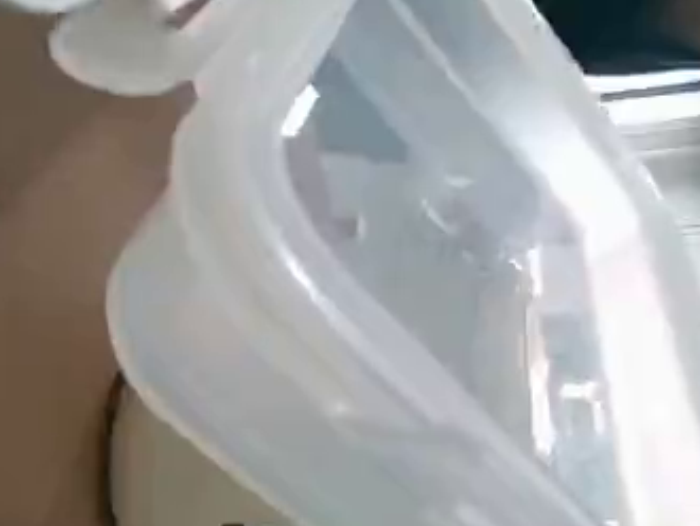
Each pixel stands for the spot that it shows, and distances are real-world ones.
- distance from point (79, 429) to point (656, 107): 6.113m.
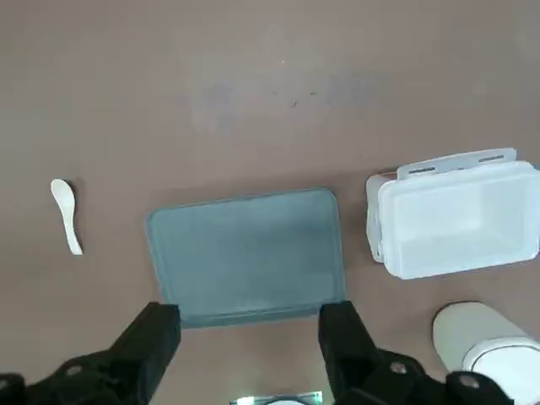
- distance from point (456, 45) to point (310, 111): 0.256m.
